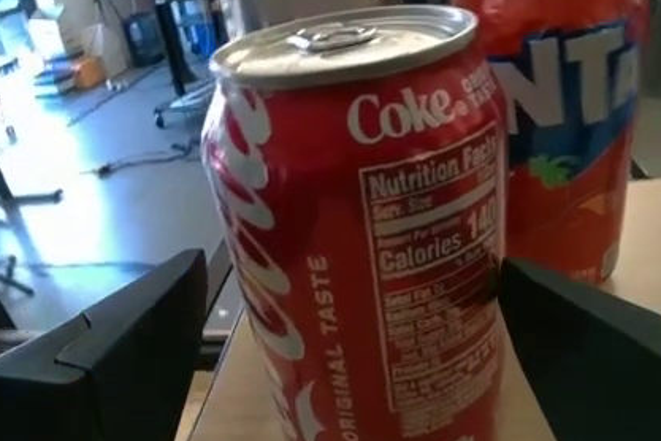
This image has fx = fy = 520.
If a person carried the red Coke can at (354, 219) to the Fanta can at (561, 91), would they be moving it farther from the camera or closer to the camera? farther
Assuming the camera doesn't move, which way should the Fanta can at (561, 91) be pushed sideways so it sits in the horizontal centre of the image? left
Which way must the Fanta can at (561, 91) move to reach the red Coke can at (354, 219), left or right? left
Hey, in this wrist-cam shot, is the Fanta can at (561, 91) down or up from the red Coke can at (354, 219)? up
